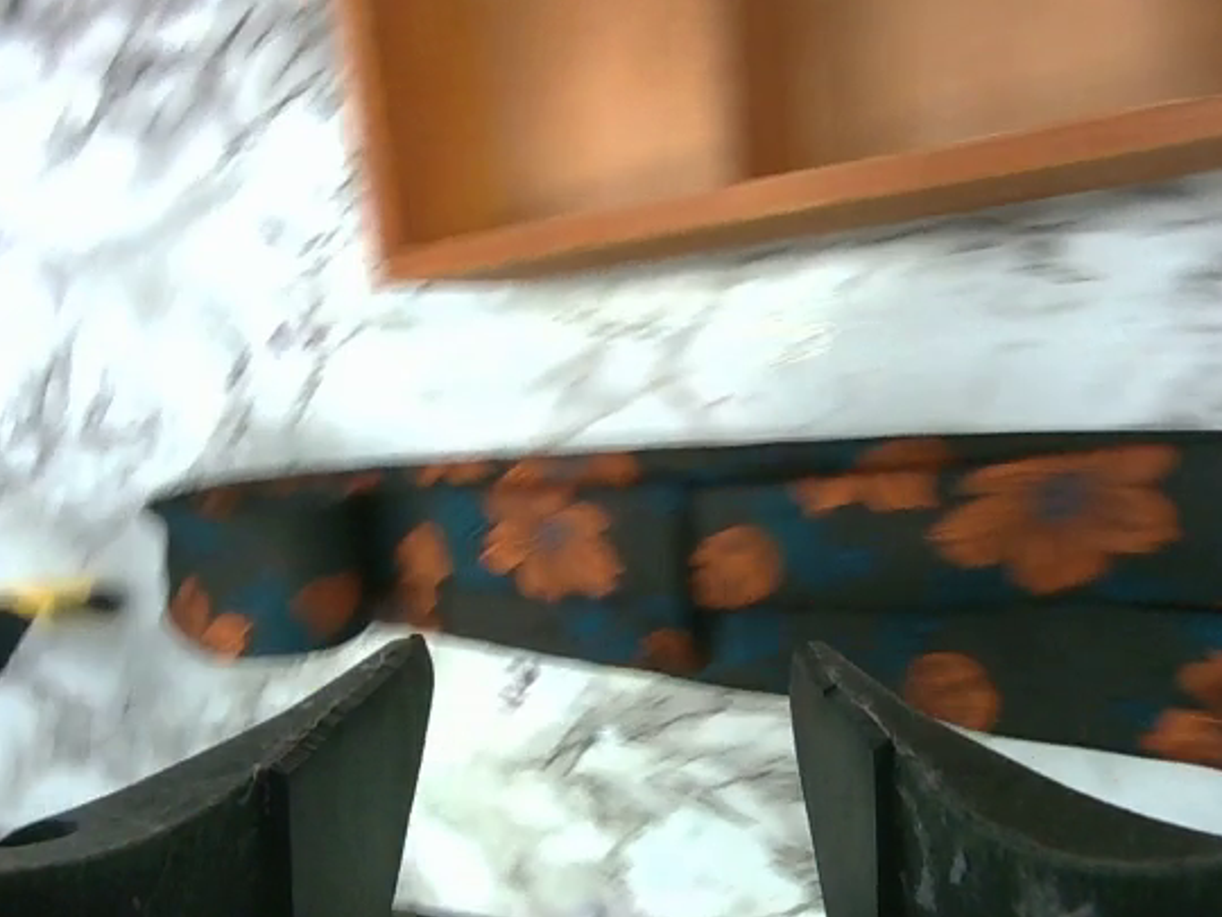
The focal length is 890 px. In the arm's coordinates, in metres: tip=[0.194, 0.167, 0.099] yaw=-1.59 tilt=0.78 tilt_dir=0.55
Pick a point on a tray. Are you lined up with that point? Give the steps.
Tray: pixel (546, 134)
Going straight down, the gripper lands at: (764, 561)
Gap right in the image ≈ -0.063 m
Gap up in the image ≈ 0.104 m
Image right, in the arm's axes = (cos(yaw), sin(yaw)) = (cos(-1.59), sin(-1.59)) = (-0.019, -1.000)
Image up, in the arm's axes = (-sin(yaw), cos(yaw)) = (1.000, -0.019)
Move = gap right * image right + gap up * image up = -0.063 * (-0.019, -1.000) + 0.104 * (1.000, -0.019) = (0.105, 0.061) m
Goal = tip + move = (0.194, 0.167) + (0.105, 0.061) = (0.299, 0.228) m
Length of the move = sqrt(0.105^2 + 0.061^2) = 0.121 m
Lined up (within 0.02 m)? 0.121 >= 0.02, so no
